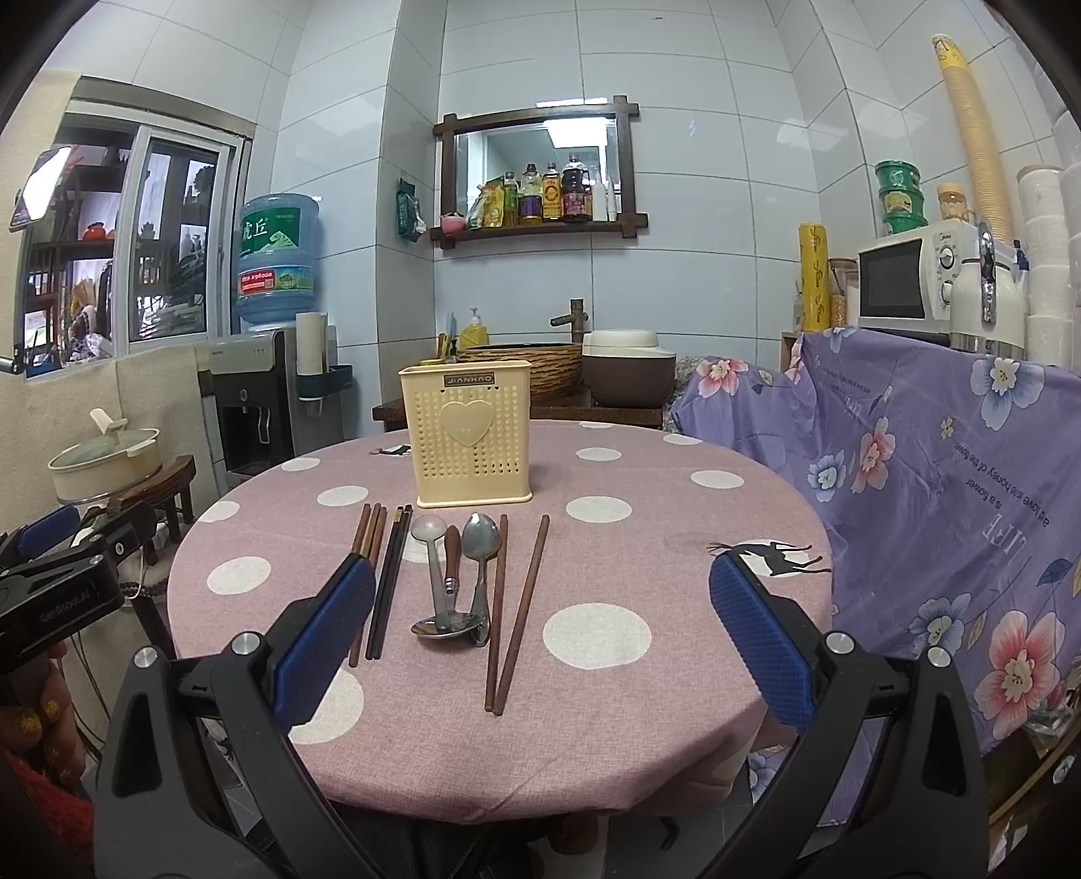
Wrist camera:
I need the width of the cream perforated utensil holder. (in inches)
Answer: 5.1
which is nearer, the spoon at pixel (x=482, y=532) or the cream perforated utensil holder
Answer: spoon
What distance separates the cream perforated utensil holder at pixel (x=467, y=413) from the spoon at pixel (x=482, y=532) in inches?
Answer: 5.3
